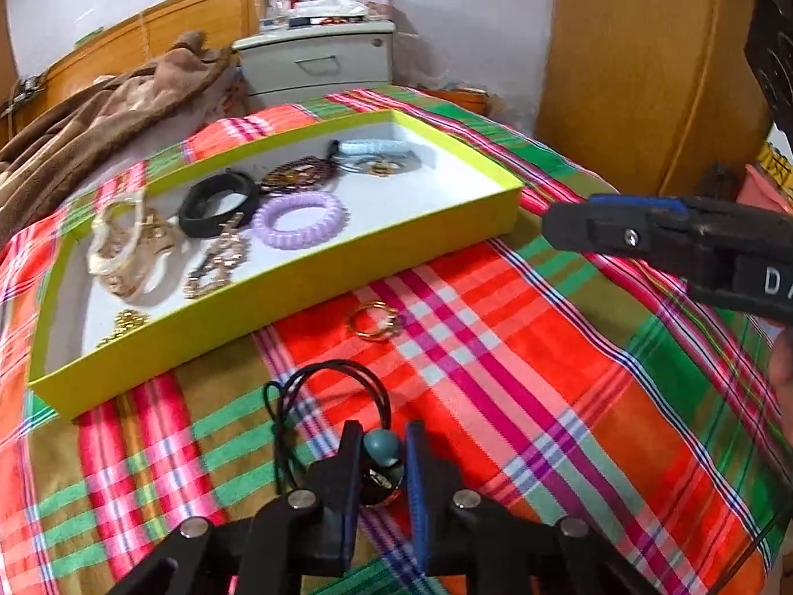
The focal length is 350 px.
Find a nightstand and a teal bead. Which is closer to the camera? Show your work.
Nightstand: pixel (299, 64), depth ≈ 66.7 cm
Teal bead: pixel (382, 445), depth ≈ 10.8 cm
Comparison: 10.8 < 66.7
Answer: teal bead
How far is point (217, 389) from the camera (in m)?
0.140
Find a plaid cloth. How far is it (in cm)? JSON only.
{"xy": [576, 386], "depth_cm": 13.7}
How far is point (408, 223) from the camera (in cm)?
15.1
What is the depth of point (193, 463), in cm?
12.1
